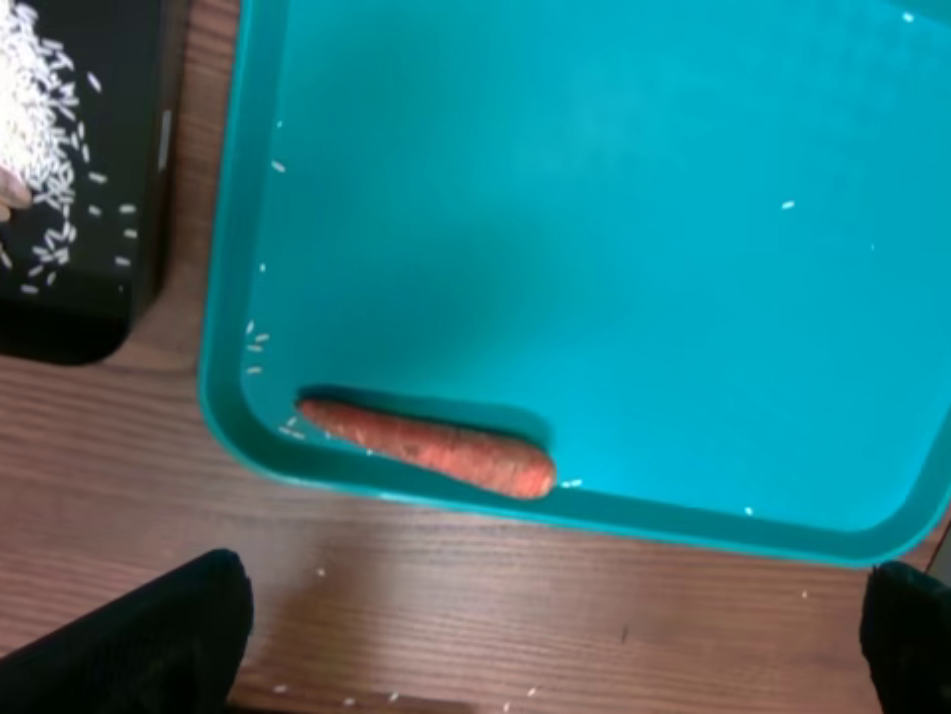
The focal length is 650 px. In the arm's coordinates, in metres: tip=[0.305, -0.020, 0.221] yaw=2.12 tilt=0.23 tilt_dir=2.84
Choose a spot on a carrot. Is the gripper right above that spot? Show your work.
Carrot: at (484, 459)
Spot straight below the gripper: (476, 288)
Gap right in the image ~ 0.000 m
Gap up in the image ~ -0.079 m
Image right, in the arm's axes = (cos(yaw), sin(yaw)) = (cos(2.12), sin(2.12)) = (-0.522, 0.853)
Image up, in the arm's axes = (-sin(yaw), cos(yaw)) = (-0.853, -0.522)
Move = gap right * image right + gap up * image up = 0.000 * (-0.522, 0.853) + (-0.079) * (-0.853, -0.522) = (0.067, 0.041) m
Goal = tip + move = (0.305, -0.020) + (0.067, 0.041) = (0.372, 0.021) m
Distance to move = sqrt(0.067**2 + 0.041**2) = 0.079 m
Lined up (within 0.02 m)? 0.079 >= 0.02, so no
